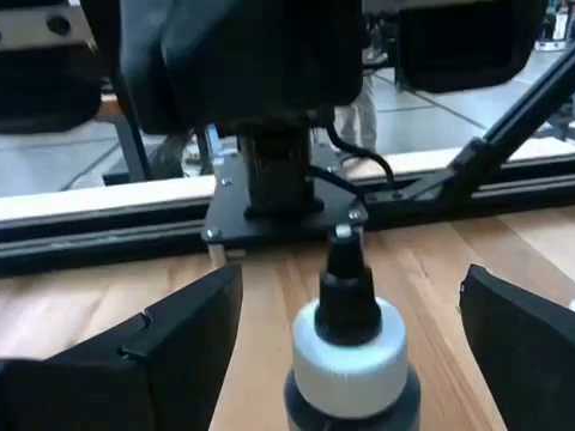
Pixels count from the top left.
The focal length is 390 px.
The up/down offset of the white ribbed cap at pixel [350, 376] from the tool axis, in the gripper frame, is three millimetres down.
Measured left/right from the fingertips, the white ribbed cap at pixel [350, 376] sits four millimetres left.
